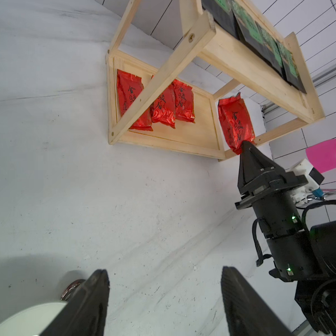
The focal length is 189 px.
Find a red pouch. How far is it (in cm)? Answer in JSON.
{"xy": [235, 125], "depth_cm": 31.3}
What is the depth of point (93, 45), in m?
0.364
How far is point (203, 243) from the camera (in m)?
0.395
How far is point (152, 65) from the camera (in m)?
0.456
